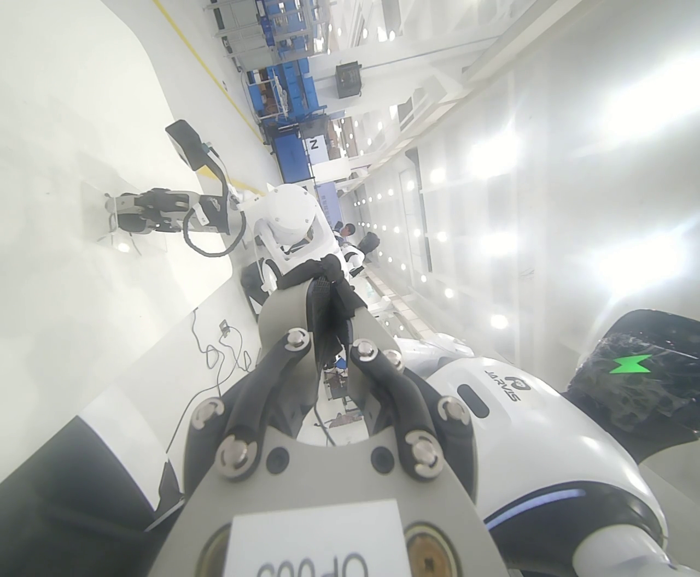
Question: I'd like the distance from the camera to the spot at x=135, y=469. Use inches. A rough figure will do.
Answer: Looks like 25 in.

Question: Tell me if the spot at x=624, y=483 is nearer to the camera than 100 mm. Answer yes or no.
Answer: No

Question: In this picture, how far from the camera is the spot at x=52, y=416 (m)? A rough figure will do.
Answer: I'd say 0.24 m.

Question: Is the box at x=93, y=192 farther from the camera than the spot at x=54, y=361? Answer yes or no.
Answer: Yes

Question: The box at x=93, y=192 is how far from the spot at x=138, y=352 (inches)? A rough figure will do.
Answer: I get 9 in.

